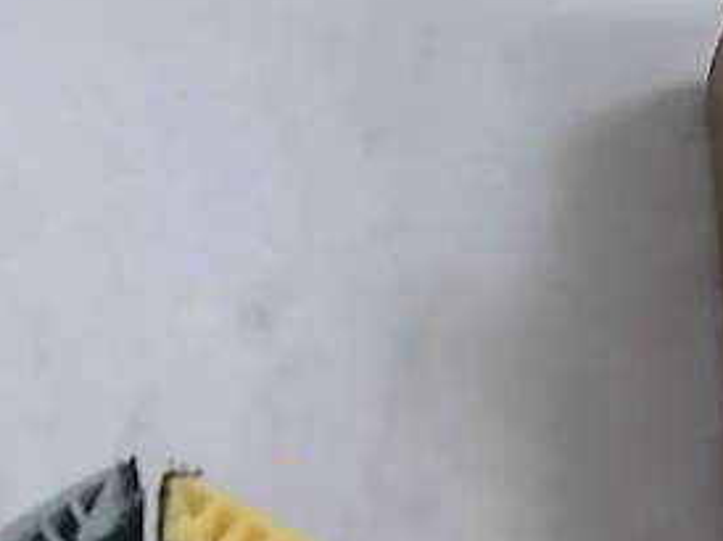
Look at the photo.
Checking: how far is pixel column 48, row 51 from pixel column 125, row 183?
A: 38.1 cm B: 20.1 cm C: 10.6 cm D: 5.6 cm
D
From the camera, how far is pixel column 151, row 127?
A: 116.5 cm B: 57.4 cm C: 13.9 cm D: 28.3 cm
D
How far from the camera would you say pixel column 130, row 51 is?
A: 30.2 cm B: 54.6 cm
A
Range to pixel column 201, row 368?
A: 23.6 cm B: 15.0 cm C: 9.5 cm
A
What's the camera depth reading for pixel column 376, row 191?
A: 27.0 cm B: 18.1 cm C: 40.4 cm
A
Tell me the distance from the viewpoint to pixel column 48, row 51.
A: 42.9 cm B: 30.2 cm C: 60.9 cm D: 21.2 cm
B
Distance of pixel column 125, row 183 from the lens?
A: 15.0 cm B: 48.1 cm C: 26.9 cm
C
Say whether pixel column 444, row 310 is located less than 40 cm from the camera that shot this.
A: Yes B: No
A
